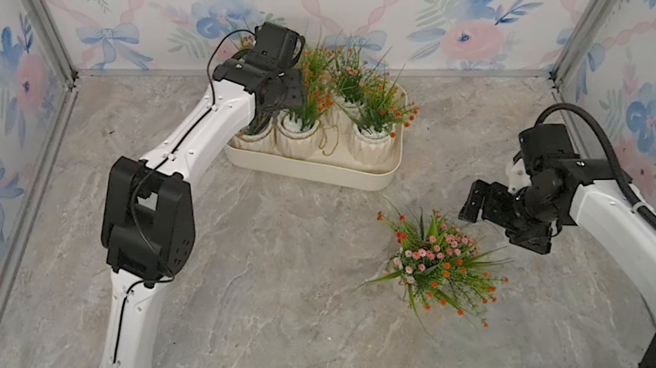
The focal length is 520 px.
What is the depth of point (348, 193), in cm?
102.8
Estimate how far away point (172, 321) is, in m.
0.869
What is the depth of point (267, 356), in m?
0.836
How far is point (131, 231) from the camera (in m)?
0.582
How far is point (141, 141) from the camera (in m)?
1.108
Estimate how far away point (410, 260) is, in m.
0.786
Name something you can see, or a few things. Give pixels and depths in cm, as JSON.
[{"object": "large pink flowered potted plant", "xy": [440, 264], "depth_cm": 76.3}, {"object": "front left potted gypsophila", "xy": [383, 103], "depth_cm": 98.3}, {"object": "centre small potted gypsophila", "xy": [348, 74], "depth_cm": 103.6}]
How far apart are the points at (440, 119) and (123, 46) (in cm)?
75.2
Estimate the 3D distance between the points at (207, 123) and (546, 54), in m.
0.965
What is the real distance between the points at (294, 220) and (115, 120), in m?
0.469
